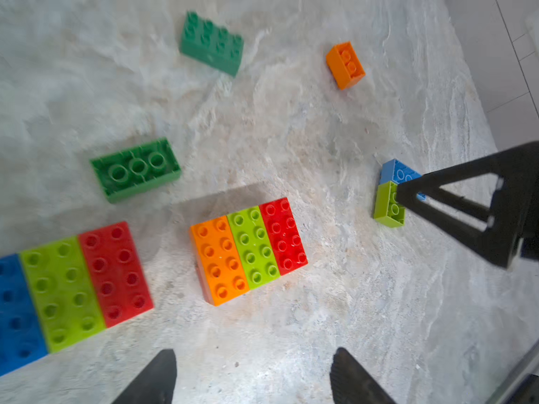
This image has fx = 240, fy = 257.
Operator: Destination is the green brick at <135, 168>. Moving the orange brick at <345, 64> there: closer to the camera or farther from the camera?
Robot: closer
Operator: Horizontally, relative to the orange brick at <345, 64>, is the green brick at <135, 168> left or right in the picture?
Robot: left
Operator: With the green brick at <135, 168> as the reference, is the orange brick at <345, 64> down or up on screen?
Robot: up
